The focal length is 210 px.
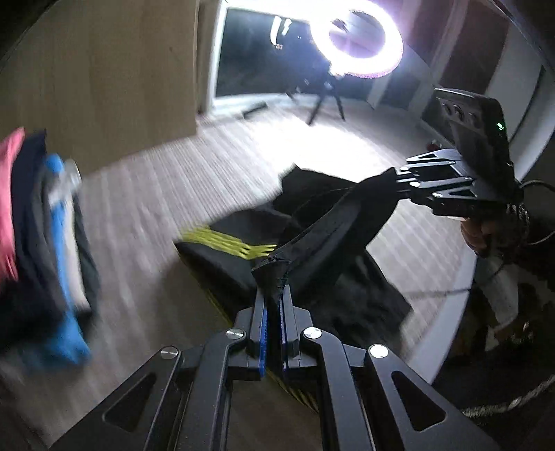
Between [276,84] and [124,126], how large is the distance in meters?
0.546

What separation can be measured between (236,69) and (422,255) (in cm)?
69.2

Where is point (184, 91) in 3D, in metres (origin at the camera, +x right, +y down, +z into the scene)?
(-0.166, -0.266, 0.312)

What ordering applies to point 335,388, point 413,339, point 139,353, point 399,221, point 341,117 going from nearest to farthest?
point 335,388 < point 139,353 < point 413,339 < point 399,221 < point 341,117

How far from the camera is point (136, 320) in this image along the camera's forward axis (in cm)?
18.4

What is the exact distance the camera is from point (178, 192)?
30.6 centimetres

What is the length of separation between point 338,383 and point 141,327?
21.5 centimetres

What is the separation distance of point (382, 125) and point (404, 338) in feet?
2.836

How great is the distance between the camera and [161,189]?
30.1 centimetres

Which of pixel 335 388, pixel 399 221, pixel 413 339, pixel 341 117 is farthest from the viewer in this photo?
pixel 341 117

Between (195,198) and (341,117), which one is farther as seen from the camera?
(341,117)

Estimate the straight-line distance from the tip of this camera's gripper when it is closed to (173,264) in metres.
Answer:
0.158

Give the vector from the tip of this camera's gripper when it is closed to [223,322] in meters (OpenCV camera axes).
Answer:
(-0.051, 0.062, 0.077)

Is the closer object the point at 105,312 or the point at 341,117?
the point at 105,312

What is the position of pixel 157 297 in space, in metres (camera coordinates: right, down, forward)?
(-0.128, 0.074, 0.206)

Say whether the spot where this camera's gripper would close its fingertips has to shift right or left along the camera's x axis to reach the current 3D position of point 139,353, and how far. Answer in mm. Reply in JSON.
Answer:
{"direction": "left", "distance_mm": 137}

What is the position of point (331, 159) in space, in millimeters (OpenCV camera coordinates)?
(136, -164, 452)

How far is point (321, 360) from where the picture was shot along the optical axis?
0.205ft

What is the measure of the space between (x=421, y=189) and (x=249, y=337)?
0.172 m

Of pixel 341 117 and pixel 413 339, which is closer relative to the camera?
pixel 413 339

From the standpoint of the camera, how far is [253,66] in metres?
0.521

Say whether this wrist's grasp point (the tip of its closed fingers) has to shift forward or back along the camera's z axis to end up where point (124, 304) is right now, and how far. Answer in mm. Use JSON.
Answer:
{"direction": "forward", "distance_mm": 59}

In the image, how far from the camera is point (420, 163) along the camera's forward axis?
17.0cm

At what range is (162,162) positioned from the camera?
337 millimetres

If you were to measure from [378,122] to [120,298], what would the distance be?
1.034m

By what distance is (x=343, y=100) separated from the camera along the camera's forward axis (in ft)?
2.750

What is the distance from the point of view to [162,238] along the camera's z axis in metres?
0.254
